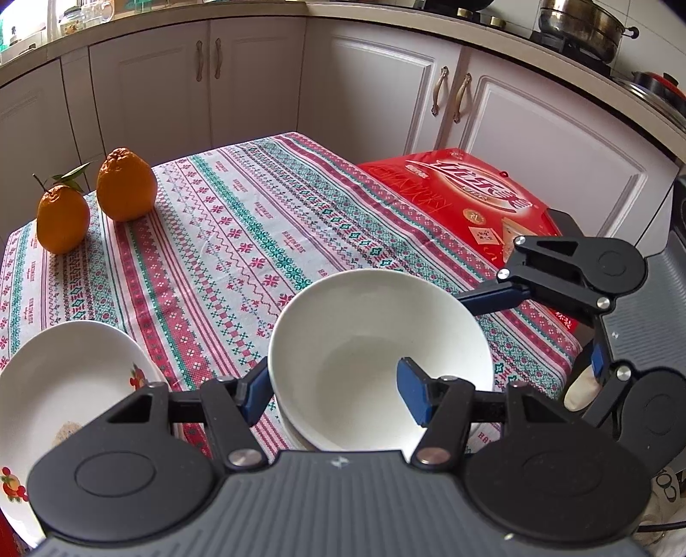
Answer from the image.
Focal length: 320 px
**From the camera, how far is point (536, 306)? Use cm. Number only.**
32.1

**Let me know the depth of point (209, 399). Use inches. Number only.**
3.4

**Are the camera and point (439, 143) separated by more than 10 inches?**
yes

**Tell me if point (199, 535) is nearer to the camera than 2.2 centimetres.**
no

